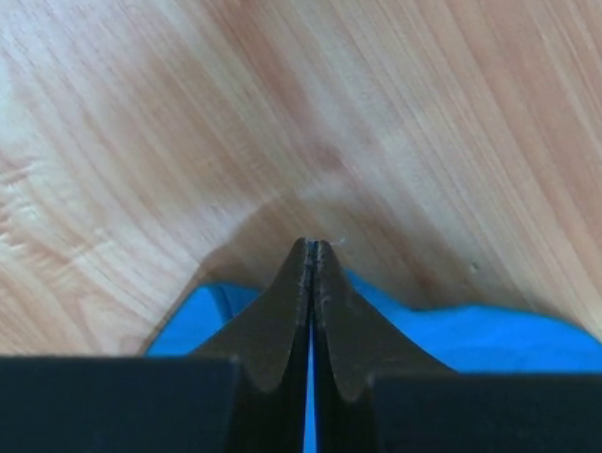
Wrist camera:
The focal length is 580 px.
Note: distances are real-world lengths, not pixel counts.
Q1. Length of the straight line joining the spot at pixel (580, 289) and the spot at pixel (536, 140)? A rough figure will do.
A1. ~0.06 m

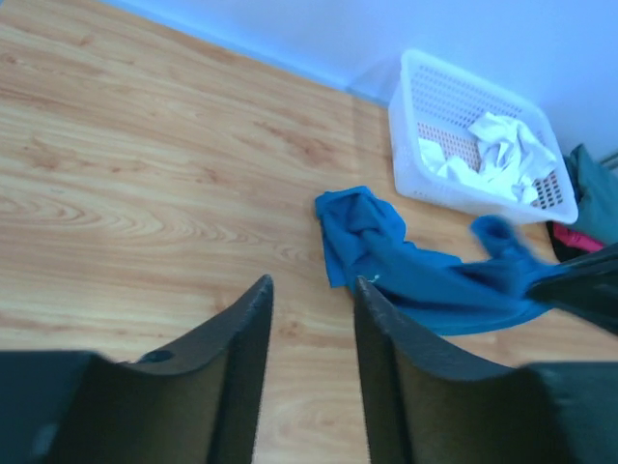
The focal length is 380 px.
Q2. Length of the straight line joining the spot at pixel (244, 354) and the spot at pixel (173, 157)? A rough figure will do.
A2. ~0.45 m

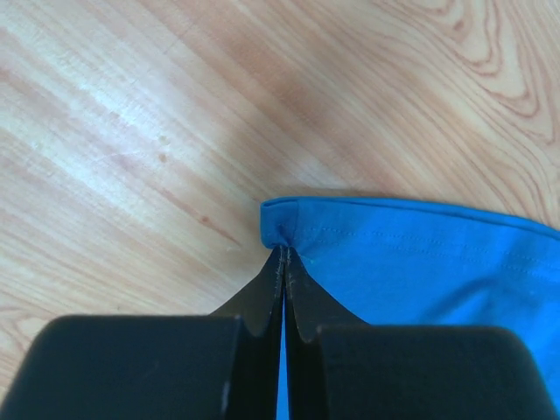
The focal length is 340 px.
Q3. Length of the straight line joining the spot at pixel (232, 206) and the spot at pixel (22, 76)? A rough figure will do.
A3. ~0.08 m

